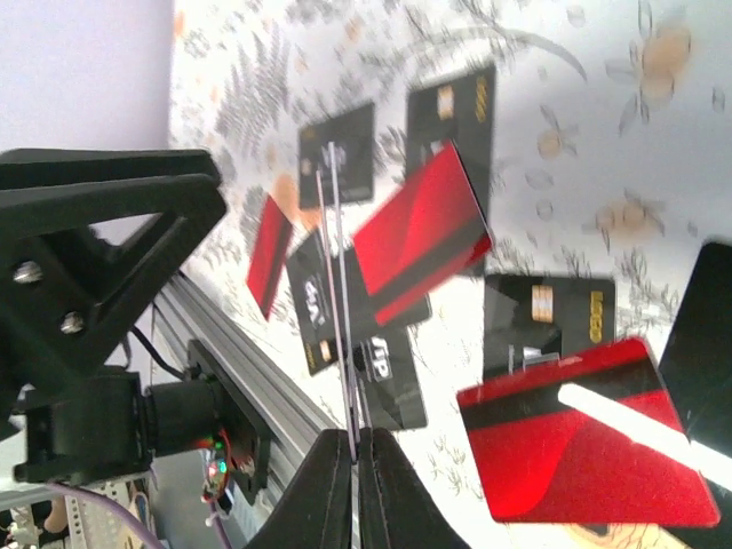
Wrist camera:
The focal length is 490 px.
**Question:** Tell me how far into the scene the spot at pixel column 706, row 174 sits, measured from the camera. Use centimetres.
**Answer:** 13.5 cm

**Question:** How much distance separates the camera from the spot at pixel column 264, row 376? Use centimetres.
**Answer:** 38.4 cm

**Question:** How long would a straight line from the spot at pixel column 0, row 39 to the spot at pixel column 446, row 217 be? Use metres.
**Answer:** 0.587 m

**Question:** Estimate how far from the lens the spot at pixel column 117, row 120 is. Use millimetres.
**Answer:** 612 mm

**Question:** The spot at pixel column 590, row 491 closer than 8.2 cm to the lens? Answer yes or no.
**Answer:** no

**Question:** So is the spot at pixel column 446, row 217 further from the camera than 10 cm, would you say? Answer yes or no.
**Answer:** yes

